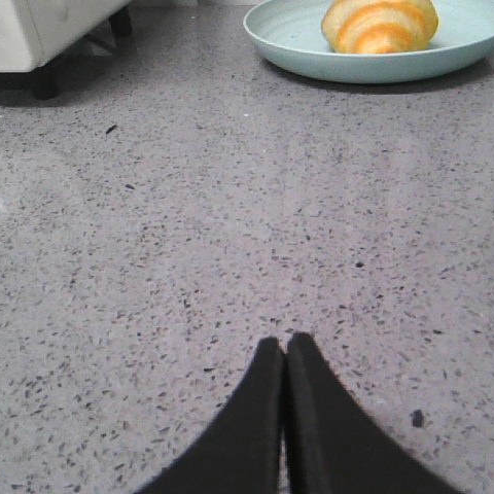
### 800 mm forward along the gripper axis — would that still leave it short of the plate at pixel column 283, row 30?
no

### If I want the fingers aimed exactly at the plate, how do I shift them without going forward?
left 0 mm / up 84 mm

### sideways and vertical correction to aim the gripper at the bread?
right 51 mm / up 84 mm

